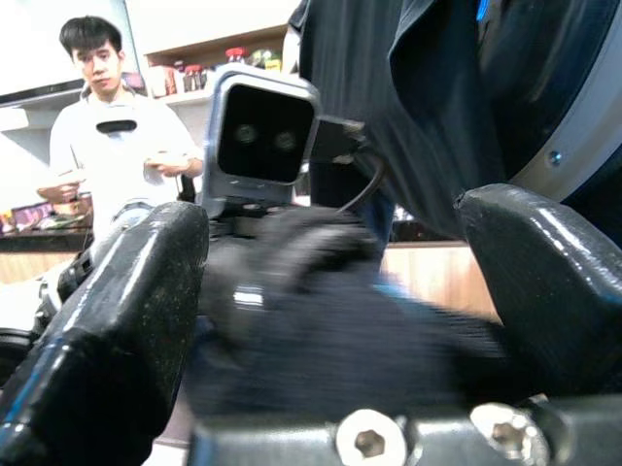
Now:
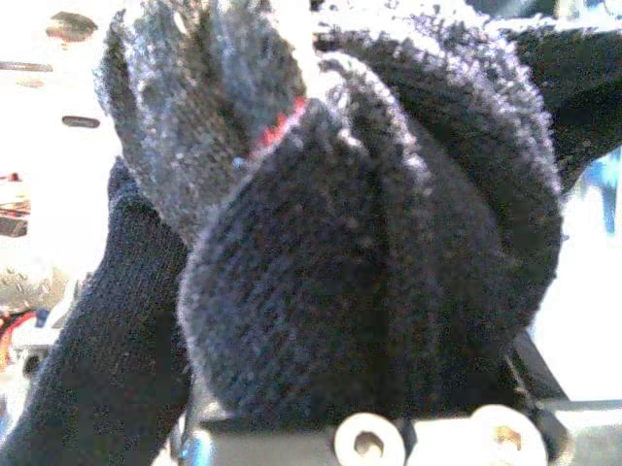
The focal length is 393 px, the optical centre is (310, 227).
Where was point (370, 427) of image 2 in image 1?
moved
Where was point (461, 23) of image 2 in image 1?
moved
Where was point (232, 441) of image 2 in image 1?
moved
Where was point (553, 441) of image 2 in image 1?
on the gripper
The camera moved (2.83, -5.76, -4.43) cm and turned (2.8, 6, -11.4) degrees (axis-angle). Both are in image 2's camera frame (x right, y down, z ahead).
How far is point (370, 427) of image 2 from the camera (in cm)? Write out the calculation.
Same point in image 1: it moved, so can't triangulate
Depth by eye ≈ 6.2 cm
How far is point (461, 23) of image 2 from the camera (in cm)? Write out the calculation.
Same point in image 1: it moved, so can't triangulate
Depth by eye ≈ 5.9 cm
